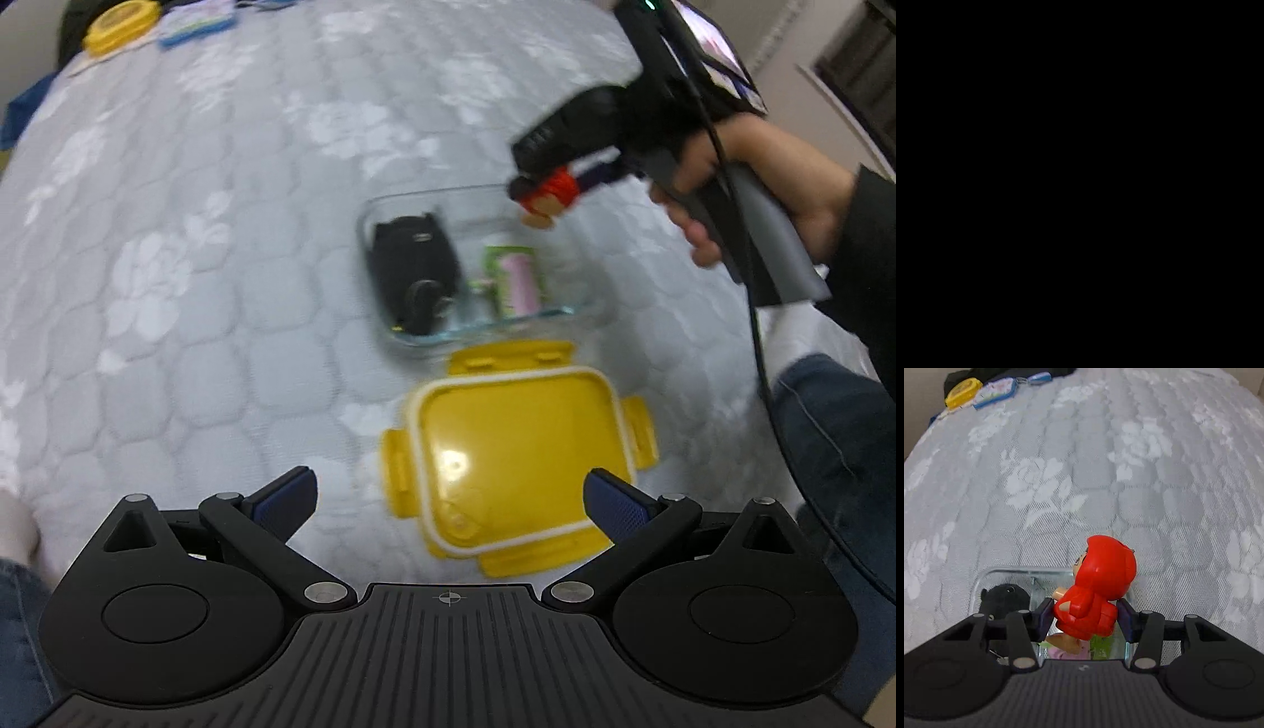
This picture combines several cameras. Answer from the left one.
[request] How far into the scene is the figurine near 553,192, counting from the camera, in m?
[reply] 0.299 m.
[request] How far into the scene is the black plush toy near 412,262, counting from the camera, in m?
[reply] 0.317 m.
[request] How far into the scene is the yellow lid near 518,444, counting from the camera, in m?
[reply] 0.340 m.
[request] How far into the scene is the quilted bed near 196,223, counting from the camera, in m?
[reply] 0.362 m.
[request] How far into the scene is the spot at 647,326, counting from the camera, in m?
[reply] 0.420 m.
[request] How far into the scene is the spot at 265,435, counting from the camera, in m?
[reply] 0.306 m.
